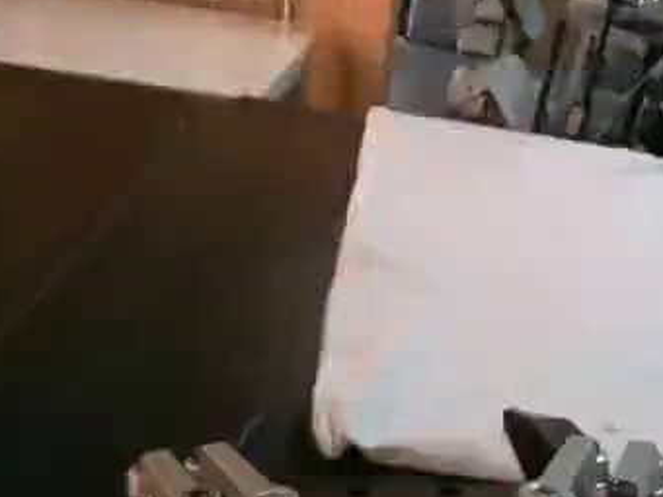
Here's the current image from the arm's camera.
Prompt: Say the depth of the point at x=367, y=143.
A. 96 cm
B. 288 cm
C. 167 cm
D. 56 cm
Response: D. 56 cm

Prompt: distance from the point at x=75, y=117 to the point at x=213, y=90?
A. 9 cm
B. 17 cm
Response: B. 17 cm

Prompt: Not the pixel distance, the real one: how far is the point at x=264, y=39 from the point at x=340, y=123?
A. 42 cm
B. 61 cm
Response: A. 42 cm

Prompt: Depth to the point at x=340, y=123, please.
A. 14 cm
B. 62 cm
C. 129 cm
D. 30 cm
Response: B. 62 cm

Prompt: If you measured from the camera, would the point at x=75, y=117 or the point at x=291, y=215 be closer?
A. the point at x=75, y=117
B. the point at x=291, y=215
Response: B. the point at x=291, y=215

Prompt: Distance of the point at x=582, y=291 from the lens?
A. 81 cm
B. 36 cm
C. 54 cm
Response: B. 36 cm

